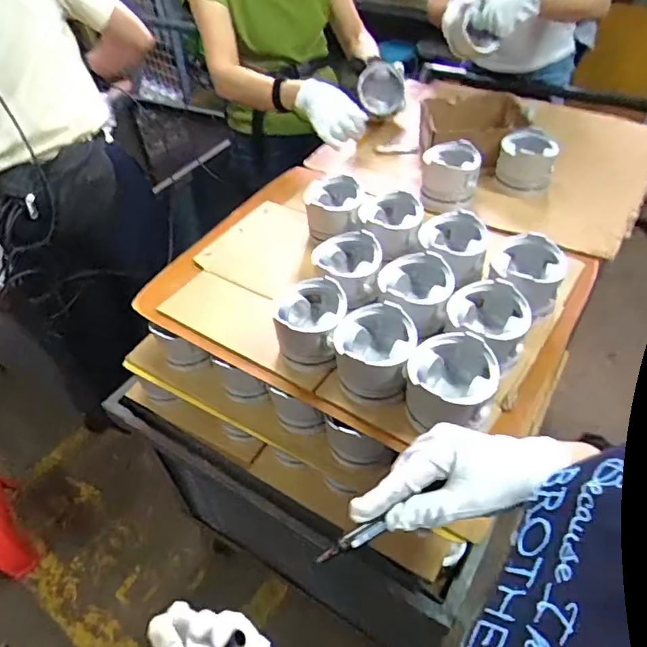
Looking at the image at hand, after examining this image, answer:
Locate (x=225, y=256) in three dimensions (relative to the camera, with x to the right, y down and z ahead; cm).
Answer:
(-17.9, -12.1, 93.2)

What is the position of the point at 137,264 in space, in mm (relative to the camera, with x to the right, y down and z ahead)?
(-393, -125, 1082)

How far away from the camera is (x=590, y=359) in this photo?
0.85 meters

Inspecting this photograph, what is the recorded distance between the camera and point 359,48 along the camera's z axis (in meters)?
1.29

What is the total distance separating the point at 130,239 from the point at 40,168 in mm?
207

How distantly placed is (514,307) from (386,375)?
0.21m

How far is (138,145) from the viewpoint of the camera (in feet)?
6.84

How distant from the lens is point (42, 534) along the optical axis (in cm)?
146.3

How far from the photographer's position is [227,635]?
42.6 cm

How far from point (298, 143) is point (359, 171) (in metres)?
0.33

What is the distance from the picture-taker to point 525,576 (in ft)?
1.01

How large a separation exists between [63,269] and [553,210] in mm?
952

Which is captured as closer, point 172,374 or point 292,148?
point 172,374

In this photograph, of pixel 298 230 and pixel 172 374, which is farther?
pixel 298 230

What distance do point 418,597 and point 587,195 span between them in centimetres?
76.7

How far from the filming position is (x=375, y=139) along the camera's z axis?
3.696 ft

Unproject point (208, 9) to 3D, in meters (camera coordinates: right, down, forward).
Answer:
(-0.246, -0.669, 1.094)

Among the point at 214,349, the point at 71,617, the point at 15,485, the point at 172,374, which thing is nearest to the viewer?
the point at 214,349

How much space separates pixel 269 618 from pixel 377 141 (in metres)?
1.12

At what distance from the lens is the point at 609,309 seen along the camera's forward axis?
854 millimetres

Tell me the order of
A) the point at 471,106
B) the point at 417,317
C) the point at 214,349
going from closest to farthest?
the point at 417,317 < the point at 214,349 < the point at 471,106

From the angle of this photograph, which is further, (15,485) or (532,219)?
(15,485)

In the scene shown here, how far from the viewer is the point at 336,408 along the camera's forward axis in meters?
0.68
